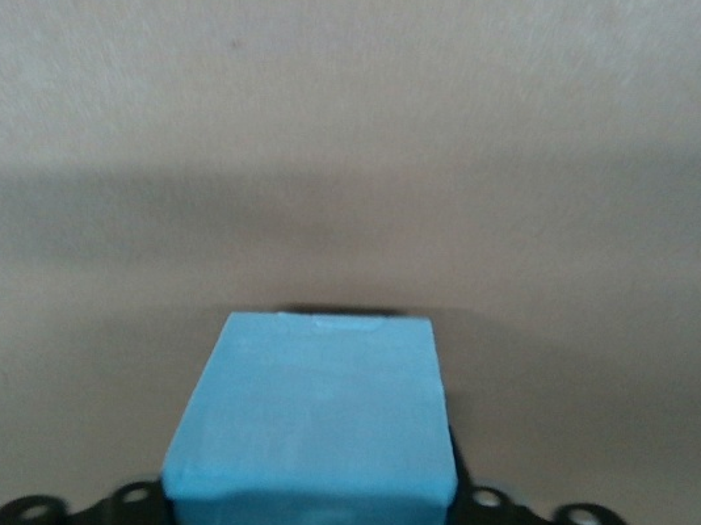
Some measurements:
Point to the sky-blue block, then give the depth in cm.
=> [313, 427], 13 cm
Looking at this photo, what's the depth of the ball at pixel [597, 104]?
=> This photo doesn't show any ball.
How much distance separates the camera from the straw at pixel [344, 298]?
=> No straw in view, so I can't say.
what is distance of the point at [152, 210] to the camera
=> 17 cm
